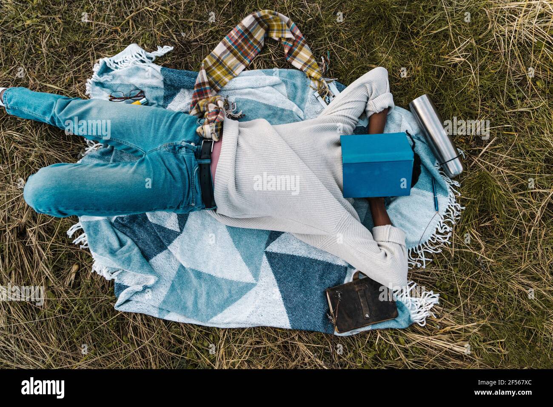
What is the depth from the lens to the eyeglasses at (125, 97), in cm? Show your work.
Opposite edges: (108, 98), (144, 94)
True size across the view ≈ 25.2 cm
Size in pixels = √((144 − 108)² + (98 − 94)²) = 36 px
Focal length ≈ 310 px
Distance = focal length × true size / size in pixels = 310 × 25.2 / 36 = 217.0 cm
